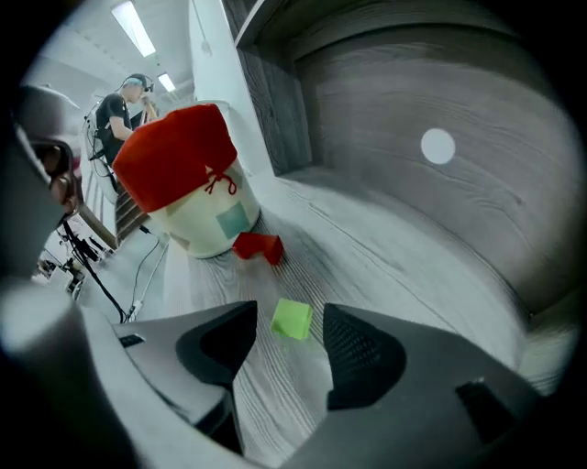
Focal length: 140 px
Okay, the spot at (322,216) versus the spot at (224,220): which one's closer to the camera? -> spot at (224,220)
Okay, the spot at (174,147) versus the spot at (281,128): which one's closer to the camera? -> spot at (174,147)
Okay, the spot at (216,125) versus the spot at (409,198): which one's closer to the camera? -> spot at (216,125)
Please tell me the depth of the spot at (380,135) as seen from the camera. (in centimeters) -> 18.3
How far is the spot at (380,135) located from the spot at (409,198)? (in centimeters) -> 12.1
